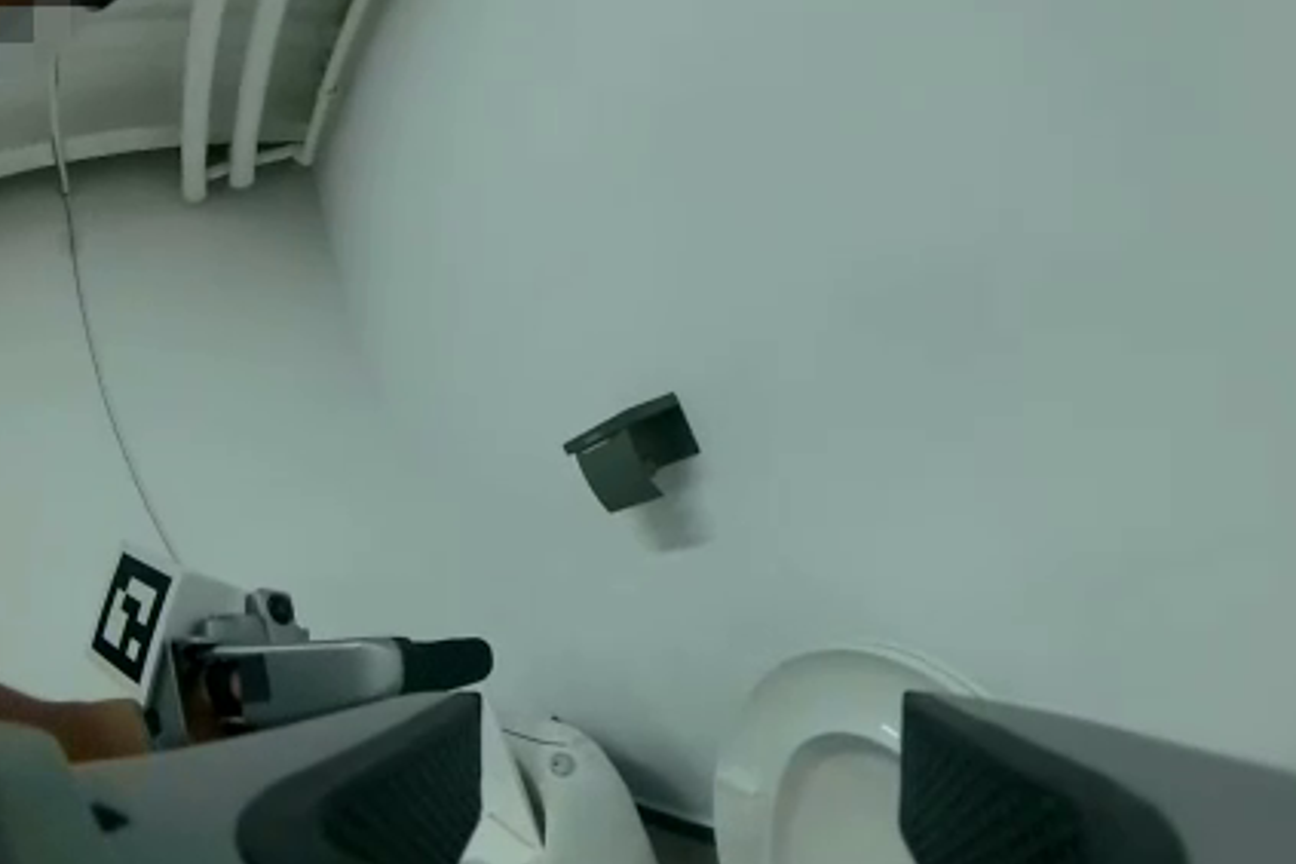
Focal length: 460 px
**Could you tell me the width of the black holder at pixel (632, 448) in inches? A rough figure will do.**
7 inches.

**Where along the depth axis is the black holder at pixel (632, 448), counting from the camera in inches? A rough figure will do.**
25 inches.

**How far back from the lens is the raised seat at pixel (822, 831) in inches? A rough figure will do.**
15 inches.

